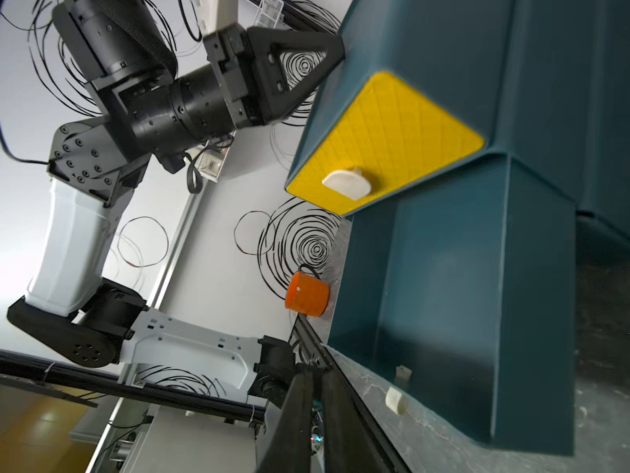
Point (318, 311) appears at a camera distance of sixty-four centimetres.
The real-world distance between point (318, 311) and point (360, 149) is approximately fifty-one centimetres.
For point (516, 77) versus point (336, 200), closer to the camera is point (516, 77).
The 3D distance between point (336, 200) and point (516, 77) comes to fifteen centimetres.
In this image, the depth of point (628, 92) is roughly sixteen centimetres.
